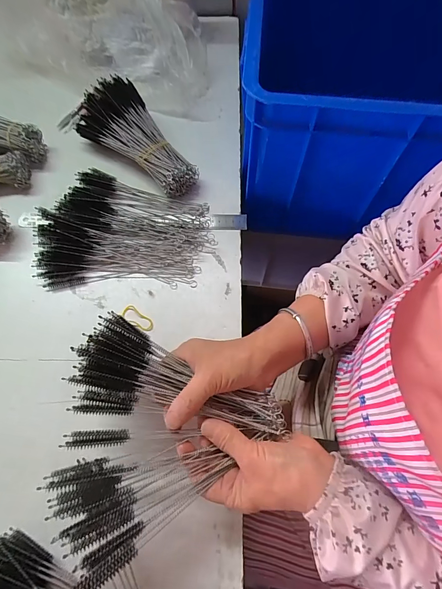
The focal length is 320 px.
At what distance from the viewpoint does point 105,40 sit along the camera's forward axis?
524 mm

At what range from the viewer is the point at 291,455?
10.52 inches

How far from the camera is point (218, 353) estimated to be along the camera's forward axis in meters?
0.315

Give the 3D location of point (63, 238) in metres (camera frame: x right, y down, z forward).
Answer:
(-0.208, -0.075, 0.427)

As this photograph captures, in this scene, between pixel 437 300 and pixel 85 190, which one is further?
pixel 85 190

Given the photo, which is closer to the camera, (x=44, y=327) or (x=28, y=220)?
(x=44, y=327)

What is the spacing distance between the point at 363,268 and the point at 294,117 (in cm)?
18.0

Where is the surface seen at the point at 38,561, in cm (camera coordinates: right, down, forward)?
(-17.0, 24.9, 30.1)

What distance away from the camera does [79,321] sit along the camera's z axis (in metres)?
0.413

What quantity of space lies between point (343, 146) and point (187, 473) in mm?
394

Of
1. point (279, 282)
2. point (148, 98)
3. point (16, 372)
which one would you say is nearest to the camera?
point (16, 372)

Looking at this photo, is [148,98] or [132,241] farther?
[148,98]

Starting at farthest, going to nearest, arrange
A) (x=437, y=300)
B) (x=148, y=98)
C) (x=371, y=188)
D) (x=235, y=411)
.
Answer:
(x=148, y=98) > (x=371, y=188) > (x=235, y=411) > (x=437, y=300)

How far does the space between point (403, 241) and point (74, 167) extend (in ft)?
1.560

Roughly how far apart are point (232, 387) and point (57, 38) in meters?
0.645

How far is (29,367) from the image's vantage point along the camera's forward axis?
0.389m

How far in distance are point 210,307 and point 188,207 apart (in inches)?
6.26

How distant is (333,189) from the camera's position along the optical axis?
457 millimetres

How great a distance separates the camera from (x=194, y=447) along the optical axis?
0.981ft

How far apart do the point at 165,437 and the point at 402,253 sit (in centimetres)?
28.4

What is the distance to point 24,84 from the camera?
0.595 m

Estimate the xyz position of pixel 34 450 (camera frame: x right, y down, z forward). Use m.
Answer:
(-0.204, 0.171, 0.355)

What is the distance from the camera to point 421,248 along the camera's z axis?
0.974ft
